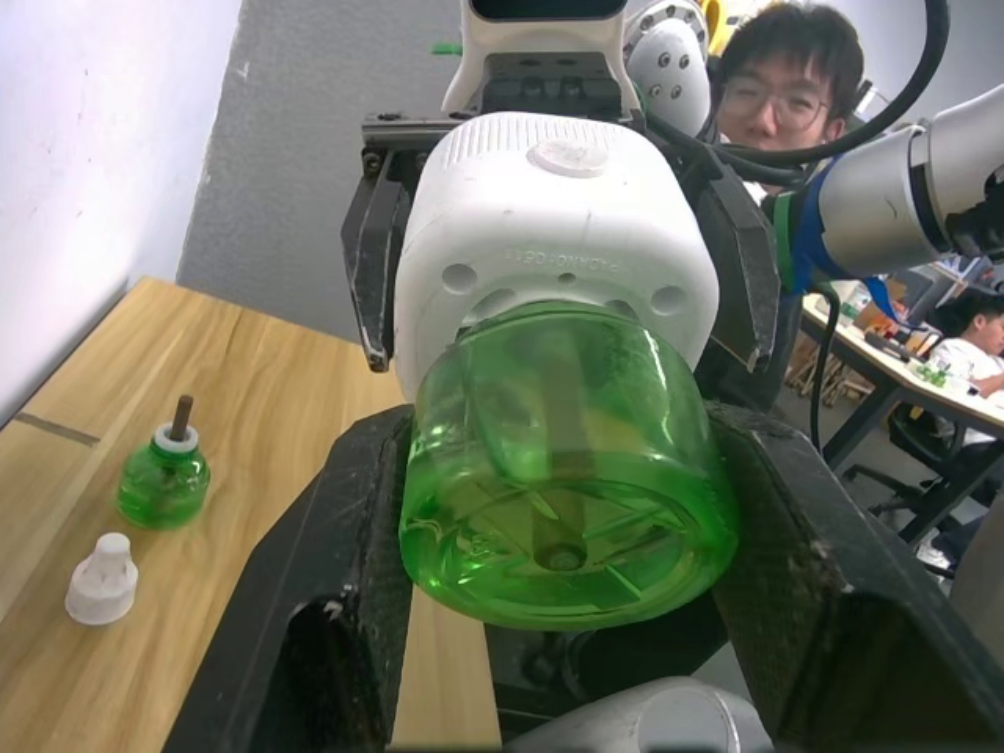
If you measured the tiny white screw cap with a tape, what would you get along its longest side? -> Roughly 43 mm
